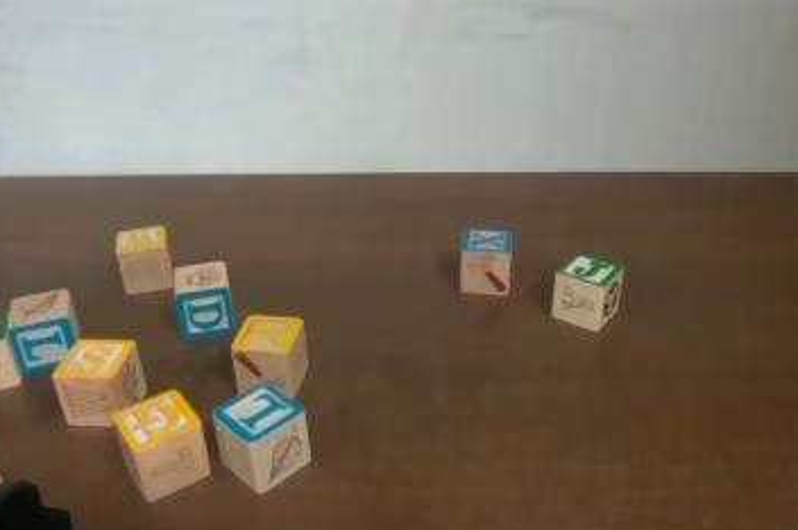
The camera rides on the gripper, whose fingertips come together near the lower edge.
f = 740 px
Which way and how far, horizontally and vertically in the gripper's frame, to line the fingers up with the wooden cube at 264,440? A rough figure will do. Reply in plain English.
To center the wooden cube at 264,440 on the tool axis, the gripper moves 6 centimeters to the left and 13 centimeters down.
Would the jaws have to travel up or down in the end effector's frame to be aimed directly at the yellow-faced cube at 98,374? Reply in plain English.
Move the gripper down.
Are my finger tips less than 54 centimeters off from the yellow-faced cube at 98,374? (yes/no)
Yes.
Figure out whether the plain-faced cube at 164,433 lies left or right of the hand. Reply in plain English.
Confirmed: left.
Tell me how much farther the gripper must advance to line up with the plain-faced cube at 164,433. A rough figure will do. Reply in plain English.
The plain-faced cube at 164,433 is 18 centimeters ahead.
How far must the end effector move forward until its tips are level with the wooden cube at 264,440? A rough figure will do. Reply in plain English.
Roughly 18 centimeters.
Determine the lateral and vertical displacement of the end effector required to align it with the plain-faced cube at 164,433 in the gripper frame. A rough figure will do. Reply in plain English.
It's 10 centimeters to the left and 13 centimeters down.
